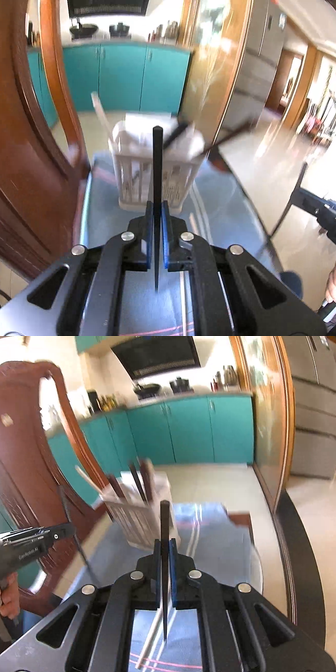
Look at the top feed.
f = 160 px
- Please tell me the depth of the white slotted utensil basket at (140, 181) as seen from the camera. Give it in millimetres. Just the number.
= 272
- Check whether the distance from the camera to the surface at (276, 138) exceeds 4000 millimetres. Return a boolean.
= false
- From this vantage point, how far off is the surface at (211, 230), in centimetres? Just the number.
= 31.0
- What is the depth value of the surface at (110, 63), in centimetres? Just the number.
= 114.8
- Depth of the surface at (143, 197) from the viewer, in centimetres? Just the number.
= 30.3
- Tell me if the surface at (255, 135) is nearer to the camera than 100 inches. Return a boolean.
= true
